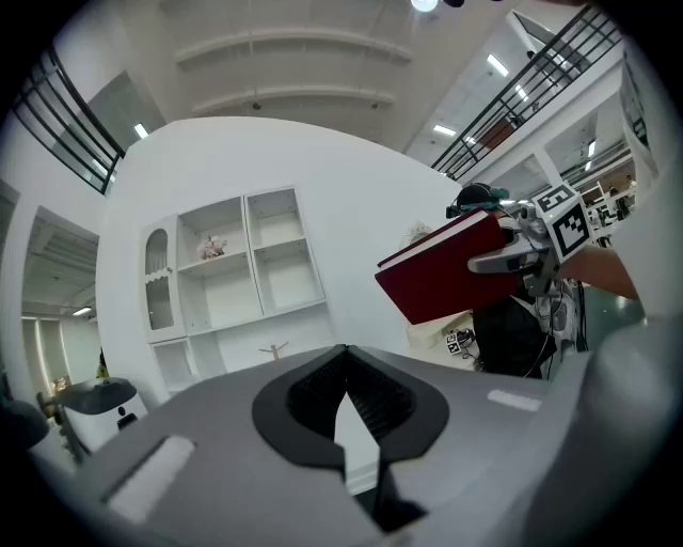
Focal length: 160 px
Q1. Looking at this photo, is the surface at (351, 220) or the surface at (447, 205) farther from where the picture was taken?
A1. the surface at (447, 205)

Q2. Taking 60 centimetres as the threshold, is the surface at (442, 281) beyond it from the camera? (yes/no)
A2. no

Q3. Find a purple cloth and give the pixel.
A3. no purple cloth visible

